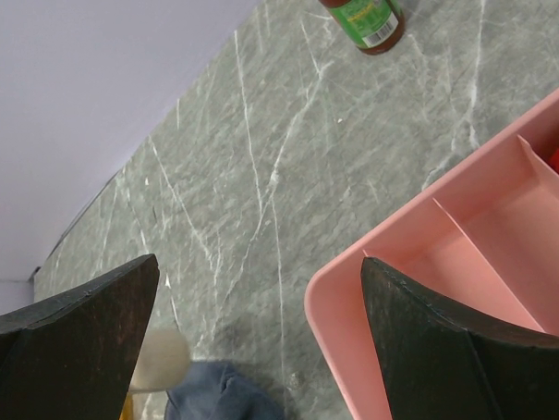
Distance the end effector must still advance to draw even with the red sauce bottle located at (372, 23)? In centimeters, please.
About 27.9cm along the axis.
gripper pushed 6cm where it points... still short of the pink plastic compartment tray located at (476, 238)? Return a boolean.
true
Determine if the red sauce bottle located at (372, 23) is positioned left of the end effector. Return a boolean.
false
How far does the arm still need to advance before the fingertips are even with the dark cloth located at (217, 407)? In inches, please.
0.4in.
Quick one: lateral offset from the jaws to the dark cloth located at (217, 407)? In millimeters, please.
Close to 50mm left.
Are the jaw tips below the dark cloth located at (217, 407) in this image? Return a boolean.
False.
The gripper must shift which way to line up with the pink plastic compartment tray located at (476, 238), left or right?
The pink plastic compartment tray located at (476, 238)? right.
